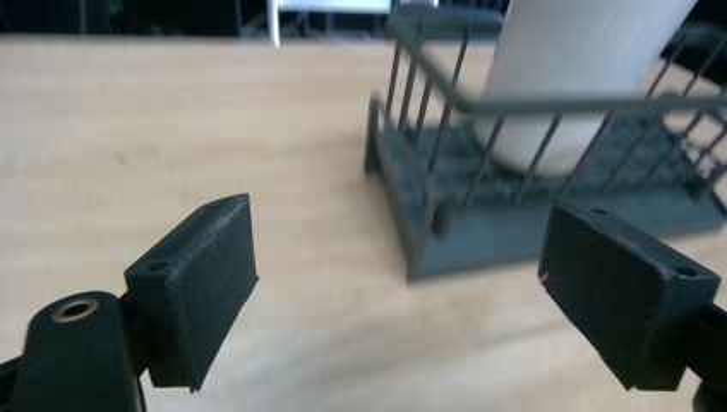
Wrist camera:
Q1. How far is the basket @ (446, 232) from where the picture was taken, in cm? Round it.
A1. 19 centimetres

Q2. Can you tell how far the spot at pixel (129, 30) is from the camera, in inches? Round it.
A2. 59 inches

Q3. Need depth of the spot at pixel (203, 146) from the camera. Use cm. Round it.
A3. 26 centimetres

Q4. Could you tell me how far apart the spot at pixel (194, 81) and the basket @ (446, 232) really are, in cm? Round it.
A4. 26 centimetres

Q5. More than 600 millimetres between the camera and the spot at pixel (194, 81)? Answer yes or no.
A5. No

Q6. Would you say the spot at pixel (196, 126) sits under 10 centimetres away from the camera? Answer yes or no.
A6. No

